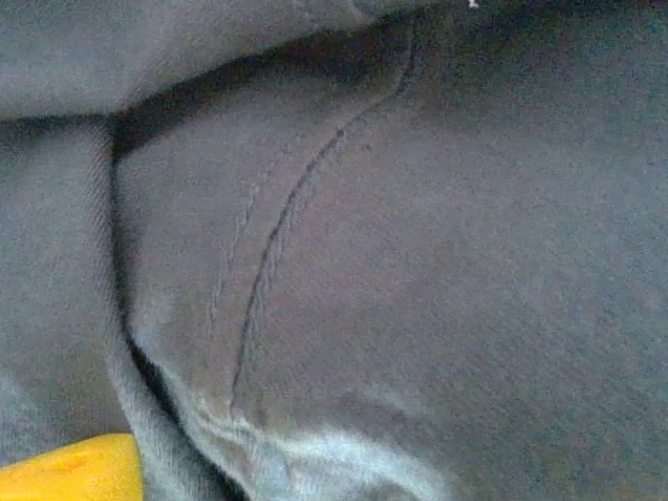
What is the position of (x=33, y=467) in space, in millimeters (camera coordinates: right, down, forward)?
(-42, 30, 74)

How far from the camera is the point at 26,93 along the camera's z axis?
0.090 m

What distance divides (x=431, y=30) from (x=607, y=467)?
6.0 cm

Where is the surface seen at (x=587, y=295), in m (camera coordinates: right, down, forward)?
(0.027, 0.005, 0.062)

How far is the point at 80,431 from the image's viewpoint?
95mm

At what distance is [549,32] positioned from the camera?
7.8cm

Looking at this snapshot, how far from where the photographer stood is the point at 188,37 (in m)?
0.080

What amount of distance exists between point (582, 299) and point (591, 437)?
0.56 inches

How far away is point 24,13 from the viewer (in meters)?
0.088

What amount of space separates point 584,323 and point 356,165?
0.035m

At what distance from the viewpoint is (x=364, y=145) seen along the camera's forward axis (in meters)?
0.079

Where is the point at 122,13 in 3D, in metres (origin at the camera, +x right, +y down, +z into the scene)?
(-0.033, -0.037, 0.084)

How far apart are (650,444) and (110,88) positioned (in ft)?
0.281

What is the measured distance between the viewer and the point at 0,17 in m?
0.089

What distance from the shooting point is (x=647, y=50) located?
0.074 m

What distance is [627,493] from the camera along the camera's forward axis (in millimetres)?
57
